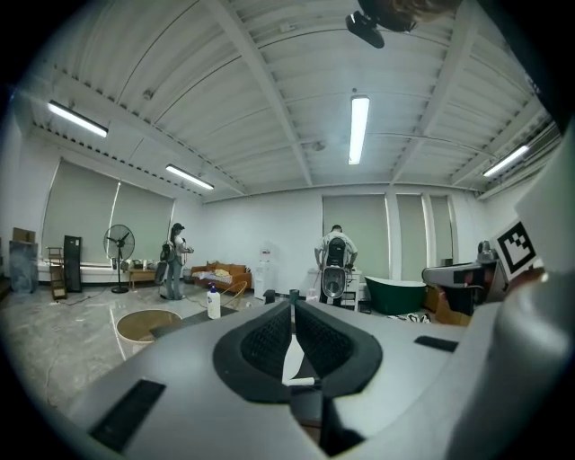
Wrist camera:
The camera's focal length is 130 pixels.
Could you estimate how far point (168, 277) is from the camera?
2.01 m
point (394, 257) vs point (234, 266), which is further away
point (234, 266)
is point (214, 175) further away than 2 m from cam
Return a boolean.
true
